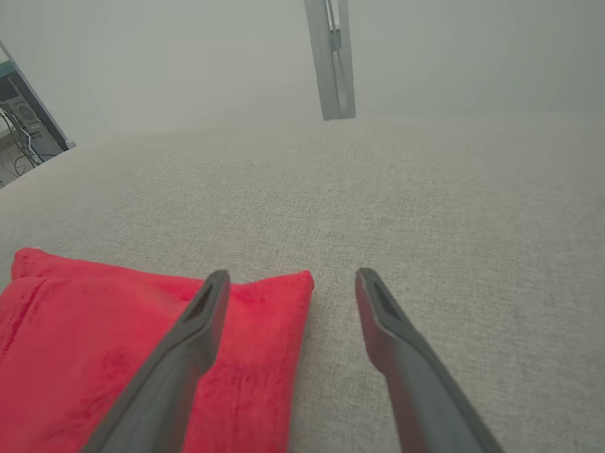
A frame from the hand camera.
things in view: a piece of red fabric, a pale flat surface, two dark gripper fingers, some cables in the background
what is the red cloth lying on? a pale greyish surface
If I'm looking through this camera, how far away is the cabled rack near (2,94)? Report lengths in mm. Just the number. 1115
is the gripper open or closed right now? it's open, with a gap between the two fingers.
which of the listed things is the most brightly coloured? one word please fabric
